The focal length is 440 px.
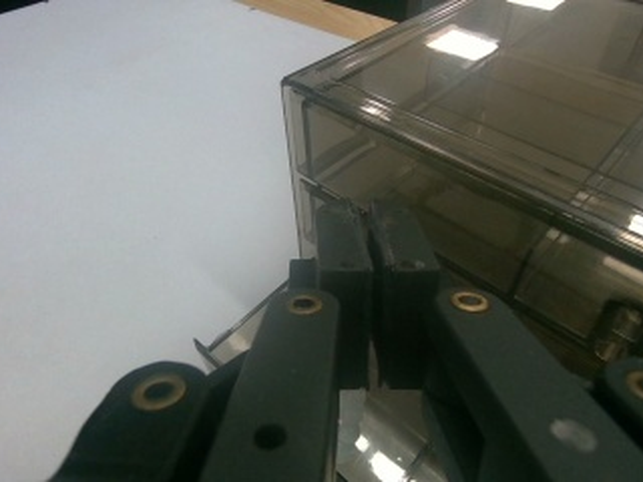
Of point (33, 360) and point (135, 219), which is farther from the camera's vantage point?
point (135, 219)

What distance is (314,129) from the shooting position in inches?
5.14

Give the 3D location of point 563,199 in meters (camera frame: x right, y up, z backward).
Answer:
(0.051, 0.009, -0.090)

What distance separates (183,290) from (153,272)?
0.83 inches

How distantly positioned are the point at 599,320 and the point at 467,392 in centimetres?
4.7

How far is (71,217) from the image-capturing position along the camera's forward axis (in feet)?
0.807

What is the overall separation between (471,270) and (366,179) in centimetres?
3.9

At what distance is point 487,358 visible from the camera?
60 mm

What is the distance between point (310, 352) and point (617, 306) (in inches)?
2.65

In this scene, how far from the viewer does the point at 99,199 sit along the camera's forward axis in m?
0.256

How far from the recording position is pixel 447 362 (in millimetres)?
67

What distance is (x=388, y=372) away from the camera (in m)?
0.081

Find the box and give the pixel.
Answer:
[527,111]

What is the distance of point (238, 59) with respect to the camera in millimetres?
379

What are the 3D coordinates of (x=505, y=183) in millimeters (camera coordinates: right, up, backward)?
(41, 13, -96)

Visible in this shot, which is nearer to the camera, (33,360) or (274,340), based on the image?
(274,340)

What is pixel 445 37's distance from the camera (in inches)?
6.11

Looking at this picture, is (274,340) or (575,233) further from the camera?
(575,233)
